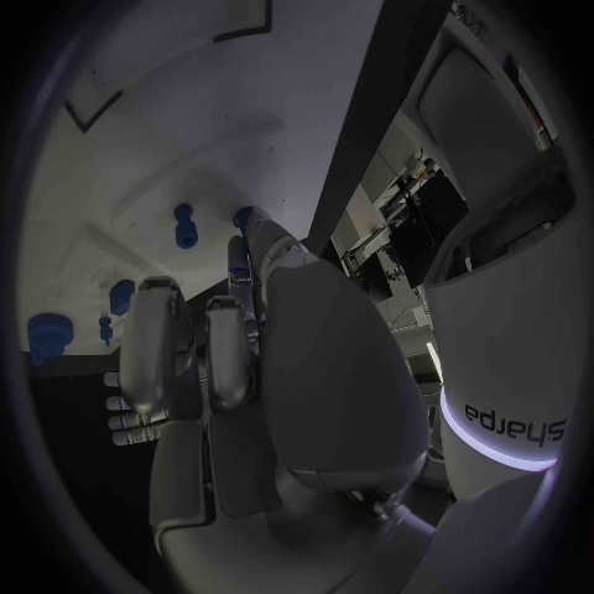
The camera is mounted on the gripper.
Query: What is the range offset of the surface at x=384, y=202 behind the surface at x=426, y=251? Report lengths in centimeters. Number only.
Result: 12.2
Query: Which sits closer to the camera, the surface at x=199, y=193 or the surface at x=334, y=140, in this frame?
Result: surface at x=199, y=193
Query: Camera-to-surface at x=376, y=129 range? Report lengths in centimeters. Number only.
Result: 11.2
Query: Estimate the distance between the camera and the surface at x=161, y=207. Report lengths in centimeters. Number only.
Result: 7.7
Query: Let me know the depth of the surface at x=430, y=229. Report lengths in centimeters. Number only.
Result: 75.1
